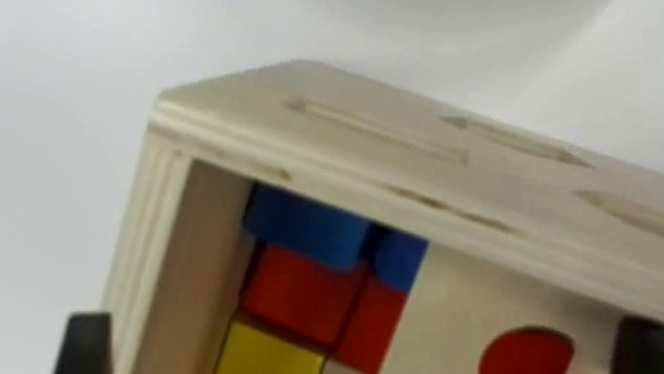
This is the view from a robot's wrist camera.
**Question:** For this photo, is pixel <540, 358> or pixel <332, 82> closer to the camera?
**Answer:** Pixel <540, 358> is nearer the lens.

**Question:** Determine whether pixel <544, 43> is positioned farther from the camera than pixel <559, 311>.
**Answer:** Yes.

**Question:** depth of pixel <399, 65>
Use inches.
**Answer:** I'd say 11.6 inches.

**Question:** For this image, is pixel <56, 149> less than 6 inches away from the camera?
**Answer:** No.

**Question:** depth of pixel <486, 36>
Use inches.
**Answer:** Pixel <486, 36> sits about 11.4 inches away.

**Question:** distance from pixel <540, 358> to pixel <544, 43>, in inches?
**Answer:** Straight line: 4.4 inches.

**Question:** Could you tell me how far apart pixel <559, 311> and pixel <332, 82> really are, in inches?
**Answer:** It comes to 3.8 inches.

